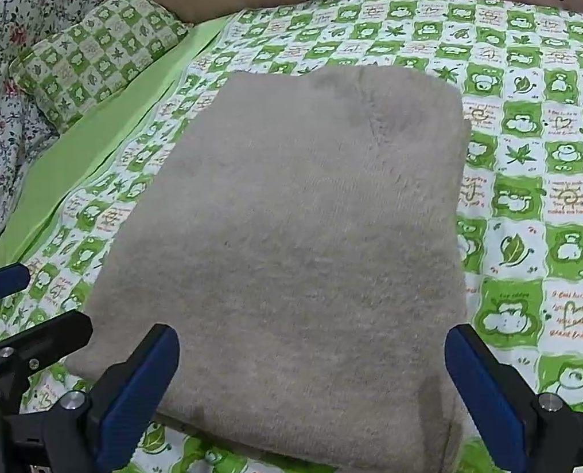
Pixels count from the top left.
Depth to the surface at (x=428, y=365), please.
0.136 m
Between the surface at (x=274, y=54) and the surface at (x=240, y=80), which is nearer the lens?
the surface at (x=240, y=80)
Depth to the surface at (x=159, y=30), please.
0.603 m
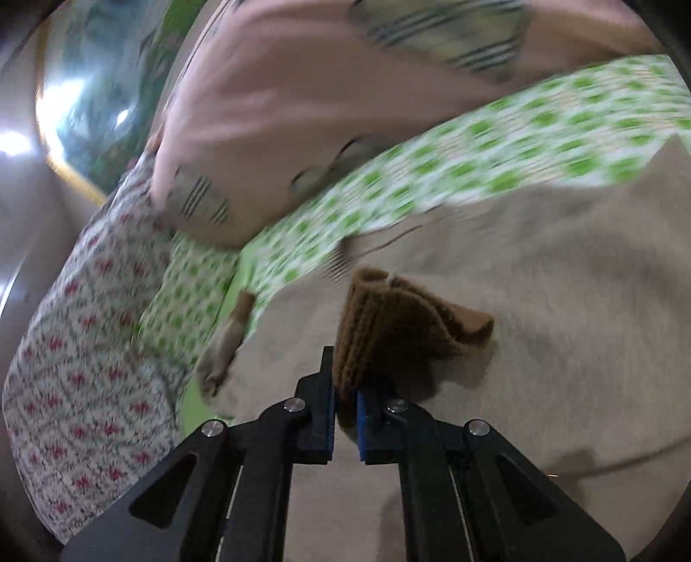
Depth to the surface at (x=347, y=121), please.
0.319 m
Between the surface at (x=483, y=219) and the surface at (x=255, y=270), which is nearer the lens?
the surface at (x=483, y=219)
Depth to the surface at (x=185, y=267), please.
0.624 m
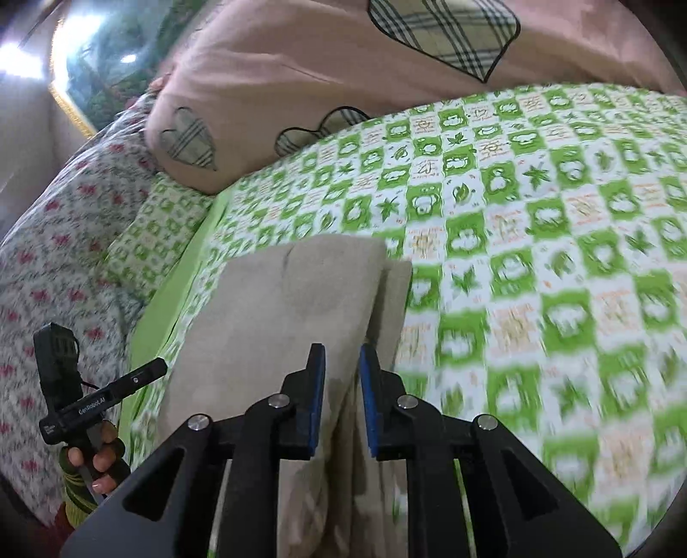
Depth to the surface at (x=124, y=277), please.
0.531 m
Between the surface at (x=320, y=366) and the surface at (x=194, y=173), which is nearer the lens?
the surface at (x=320, y=366)
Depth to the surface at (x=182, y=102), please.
0.396 m
